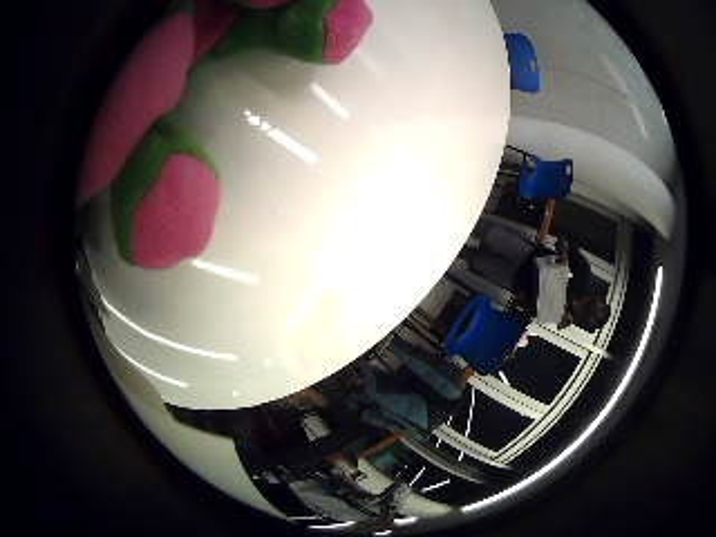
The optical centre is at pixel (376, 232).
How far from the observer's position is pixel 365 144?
103mm

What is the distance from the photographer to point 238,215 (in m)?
0.068

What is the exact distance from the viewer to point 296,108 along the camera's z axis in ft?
0.227

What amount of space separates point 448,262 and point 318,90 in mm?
289

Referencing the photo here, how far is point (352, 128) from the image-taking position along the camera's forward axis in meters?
0.093

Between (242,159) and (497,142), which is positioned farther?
(497,142)

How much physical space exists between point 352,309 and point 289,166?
132 millimetres

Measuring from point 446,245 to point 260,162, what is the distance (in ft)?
0.801

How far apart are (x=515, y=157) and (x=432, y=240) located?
2.010 metres

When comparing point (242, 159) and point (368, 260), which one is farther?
point (368, 260)

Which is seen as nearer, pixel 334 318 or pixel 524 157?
pixel 334 318

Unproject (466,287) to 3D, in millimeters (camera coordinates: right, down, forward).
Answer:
(724, 504, 1258)

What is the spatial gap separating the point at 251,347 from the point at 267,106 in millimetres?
158

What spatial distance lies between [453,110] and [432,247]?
16.7cm

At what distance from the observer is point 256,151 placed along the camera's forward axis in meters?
0.065

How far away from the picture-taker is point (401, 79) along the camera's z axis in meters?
0.101

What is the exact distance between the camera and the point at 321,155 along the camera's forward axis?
0.088 metres

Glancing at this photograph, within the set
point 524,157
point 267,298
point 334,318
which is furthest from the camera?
point 524,157

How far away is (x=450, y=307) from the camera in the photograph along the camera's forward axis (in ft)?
6.802

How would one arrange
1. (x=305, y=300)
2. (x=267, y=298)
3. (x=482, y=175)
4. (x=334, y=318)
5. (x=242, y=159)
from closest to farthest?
(x=242, y=159), (x=267, y=298), (x=305, y=300), (x=334, y=318), (x=482, y=175)

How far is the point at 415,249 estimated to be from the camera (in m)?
0.186

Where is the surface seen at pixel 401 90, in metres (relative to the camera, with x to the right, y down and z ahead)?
(0.017, -0.103, 0.105)

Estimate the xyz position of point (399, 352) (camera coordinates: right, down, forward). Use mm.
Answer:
(142, 891, 1017)
